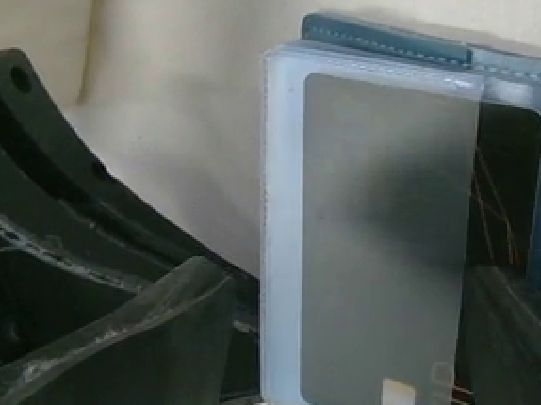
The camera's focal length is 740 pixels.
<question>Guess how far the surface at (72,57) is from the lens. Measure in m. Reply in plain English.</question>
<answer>From where the picture was taken, the surface at (72,57) is about 0.307 m away.</answer>
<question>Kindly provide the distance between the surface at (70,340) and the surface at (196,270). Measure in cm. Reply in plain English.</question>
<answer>In the real scene, the surface at (70,340) and the surface at (196,270) are separated by 3.6 cm, point to point.</answer>
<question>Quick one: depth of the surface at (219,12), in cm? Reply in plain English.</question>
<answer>Seen from the camera, the surface at (219,12) lies at a depth of 22.7 cm.</answer>
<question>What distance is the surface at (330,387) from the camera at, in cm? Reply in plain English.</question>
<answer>Looking through the camera, the surface at (330,387) is about 18.4 cm away.</answer>
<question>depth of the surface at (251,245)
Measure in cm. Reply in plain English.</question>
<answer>In this image, the depth of the surface at (251,245) is roughly 23.9 cm.</answer>
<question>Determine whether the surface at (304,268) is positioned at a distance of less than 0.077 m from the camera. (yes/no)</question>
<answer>no</answer>
